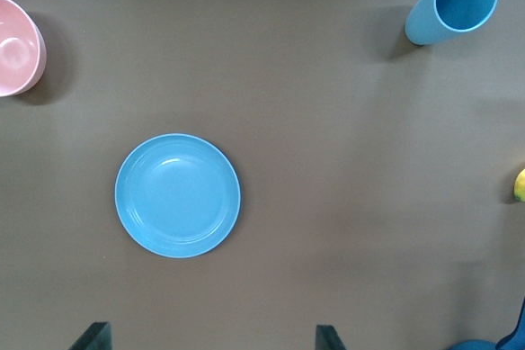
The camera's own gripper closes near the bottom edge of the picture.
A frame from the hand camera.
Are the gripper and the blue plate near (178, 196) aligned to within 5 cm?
No
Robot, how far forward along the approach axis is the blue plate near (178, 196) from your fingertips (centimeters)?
About 41.0 cm along the axis.
